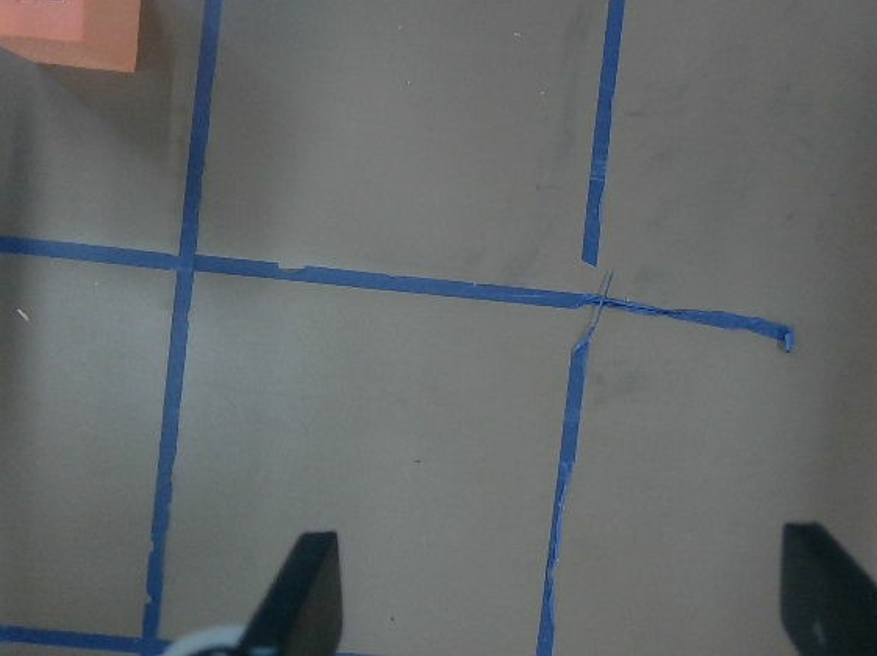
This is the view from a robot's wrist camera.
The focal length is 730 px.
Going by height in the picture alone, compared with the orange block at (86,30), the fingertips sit lower.
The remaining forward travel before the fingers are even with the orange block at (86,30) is 23.4 centimetres.
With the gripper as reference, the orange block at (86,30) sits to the left.
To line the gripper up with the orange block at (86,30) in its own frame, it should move 23.1 centimetres to the left and 16.7 centimetres up.
